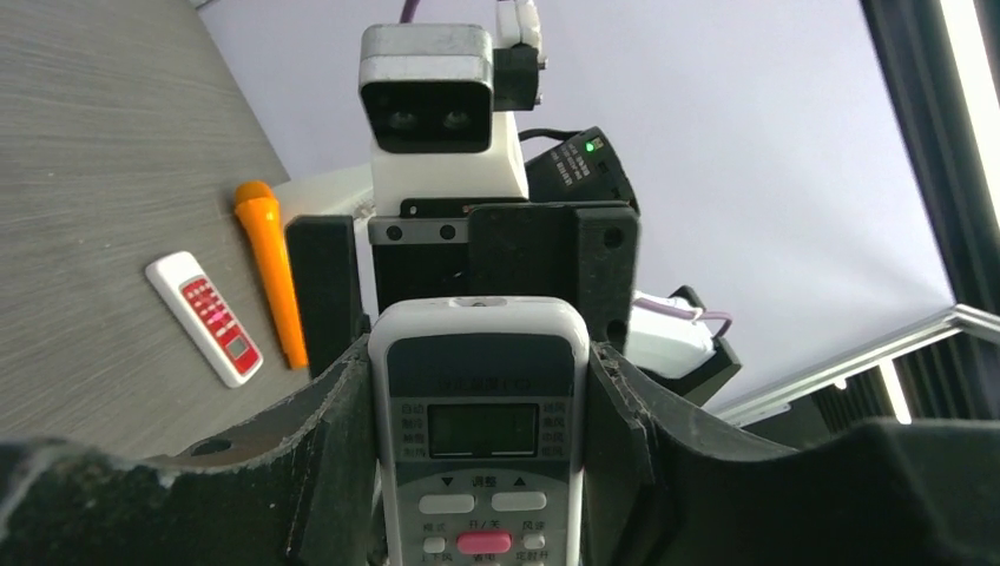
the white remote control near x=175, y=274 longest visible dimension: 13 cm.
